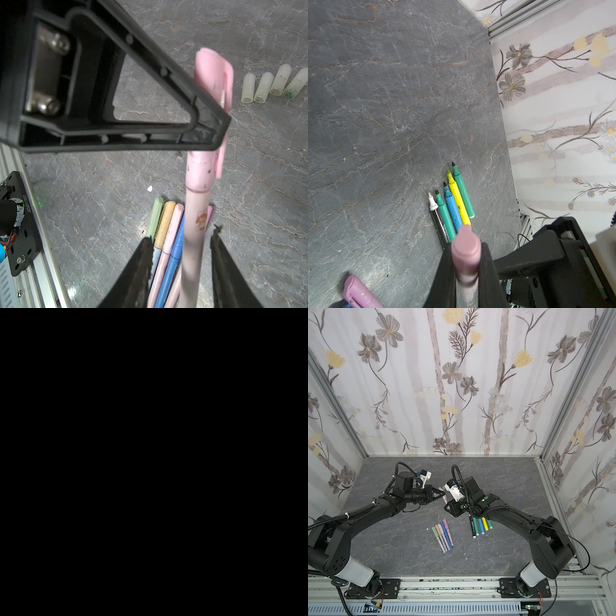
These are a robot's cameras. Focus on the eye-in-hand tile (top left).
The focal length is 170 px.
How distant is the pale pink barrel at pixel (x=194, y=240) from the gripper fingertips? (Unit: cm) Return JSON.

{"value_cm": 1.2}

